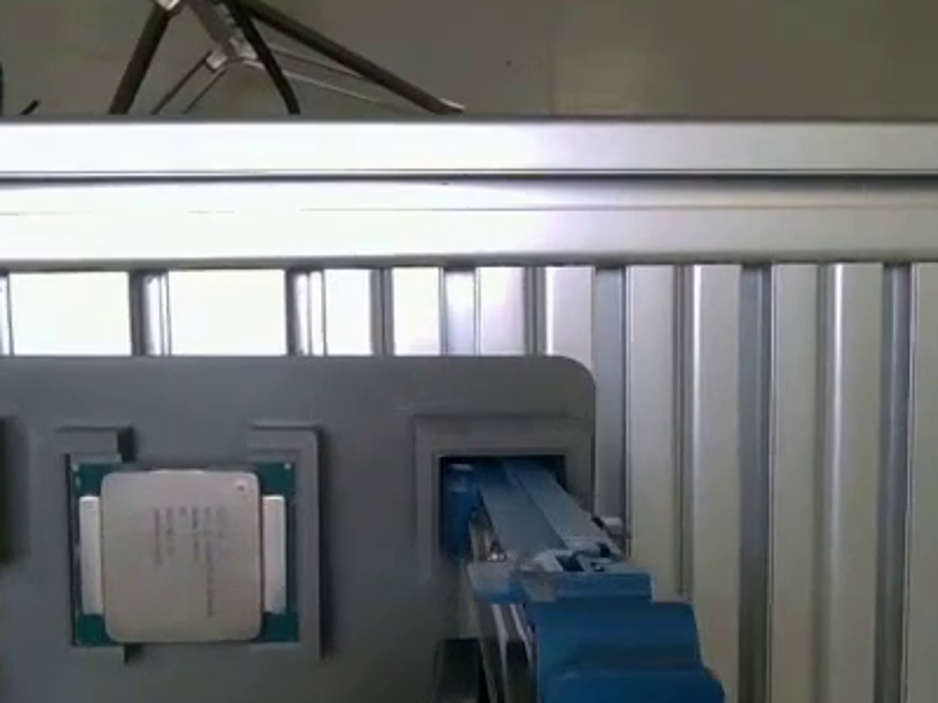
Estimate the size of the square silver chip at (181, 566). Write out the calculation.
Actual span ~ 4.2 cm
Edge pixels: (181, 469), (181, 640)
Span in pixels = 640 - 469 = 171 px
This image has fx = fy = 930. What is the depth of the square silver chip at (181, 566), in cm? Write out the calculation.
Distance = focal length * actual span / span in pixels = 930 * 4.2 / 171 = 22.8 cm
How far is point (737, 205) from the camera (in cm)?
26.0
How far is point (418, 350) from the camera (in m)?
0.250
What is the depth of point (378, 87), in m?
0.986
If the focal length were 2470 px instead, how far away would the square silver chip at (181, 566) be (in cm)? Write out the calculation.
Distance = focal length * actual span / span in pixels = 2470 * 4.2 / 171 = 60.7 cm
